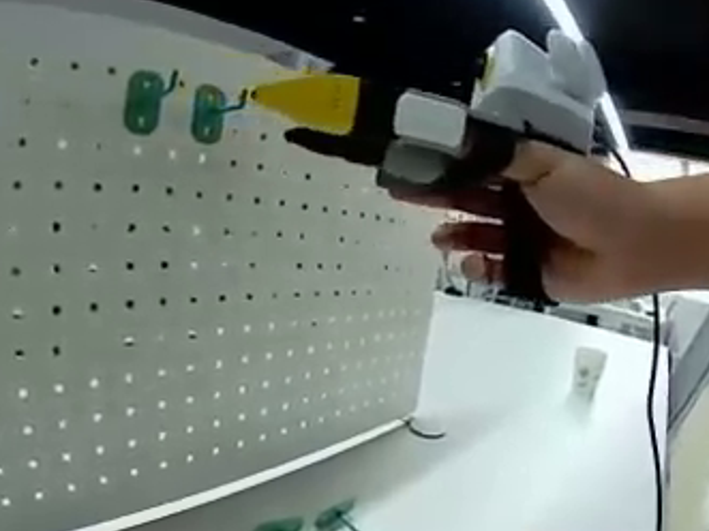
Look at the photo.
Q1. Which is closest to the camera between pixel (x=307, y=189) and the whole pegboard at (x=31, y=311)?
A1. the whole pegboard at (x=31, y=311)

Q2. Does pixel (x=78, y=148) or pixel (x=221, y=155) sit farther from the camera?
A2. pixel (x=221, y=155)

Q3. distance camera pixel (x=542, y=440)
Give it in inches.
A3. 22.3in

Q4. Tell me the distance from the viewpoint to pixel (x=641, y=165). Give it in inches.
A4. 190.2in

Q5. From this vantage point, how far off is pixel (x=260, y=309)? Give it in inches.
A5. 14.3in

